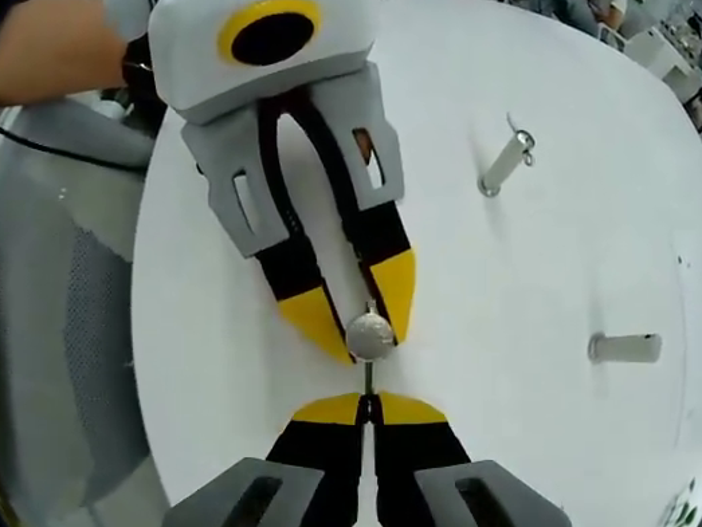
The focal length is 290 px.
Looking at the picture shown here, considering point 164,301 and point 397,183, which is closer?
point 397,183

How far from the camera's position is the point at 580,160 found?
0.199m

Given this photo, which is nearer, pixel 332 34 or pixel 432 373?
pixel 332 34

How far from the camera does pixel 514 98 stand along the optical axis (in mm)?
217

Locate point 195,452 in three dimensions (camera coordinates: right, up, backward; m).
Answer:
(-0.117, -0.138, -0.152)

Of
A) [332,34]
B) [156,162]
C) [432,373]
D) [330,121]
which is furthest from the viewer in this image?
[156,162]

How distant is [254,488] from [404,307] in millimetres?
99

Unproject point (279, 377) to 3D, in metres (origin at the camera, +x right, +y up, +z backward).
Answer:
(-0.045, -0.072, -0.166)

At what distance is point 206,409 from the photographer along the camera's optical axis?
0.161 meters

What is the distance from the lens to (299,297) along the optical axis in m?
0.120

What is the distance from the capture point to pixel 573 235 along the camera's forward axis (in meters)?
0.181

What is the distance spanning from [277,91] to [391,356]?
5.99 inches

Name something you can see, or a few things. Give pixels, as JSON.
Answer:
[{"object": "thin wire cotter pin", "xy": [368, 377]}]

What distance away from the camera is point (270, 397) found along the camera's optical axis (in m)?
0.163

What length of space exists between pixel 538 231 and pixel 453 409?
0.475 ft

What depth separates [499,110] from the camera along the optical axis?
212 millimetres

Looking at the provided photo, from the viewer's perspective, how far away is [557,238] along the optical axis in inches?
7.11

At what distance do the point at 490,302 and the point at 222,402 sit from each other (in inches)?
7.62
